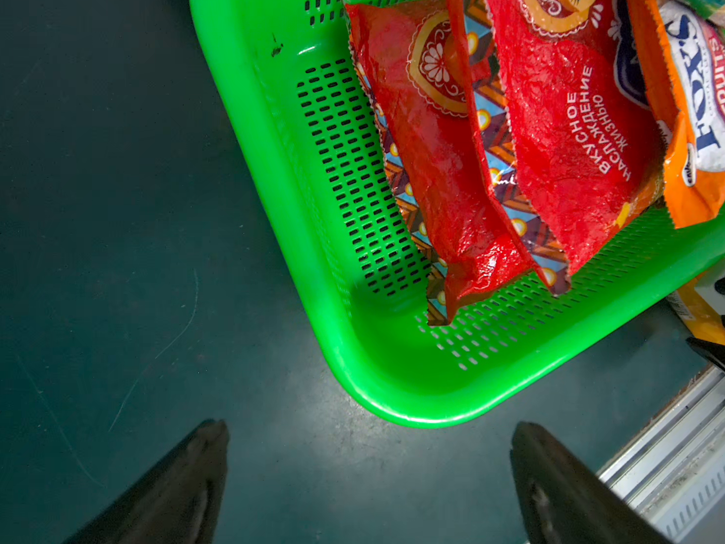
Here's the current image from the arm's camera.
| camera-nearest of pixel column 652, row 240 and pixel column 466, row 507 | pixel column 652, row 240 |
| pixel column 498, row 145 distance to camera | 15.9cm |
| depth margin pixel column 441, row 228 over pixel column 302, row 227 | 7.1cm |
| closest between pixel column 239, row 68 and pixel column 664, row 53 | pixel column 239, row 68 |
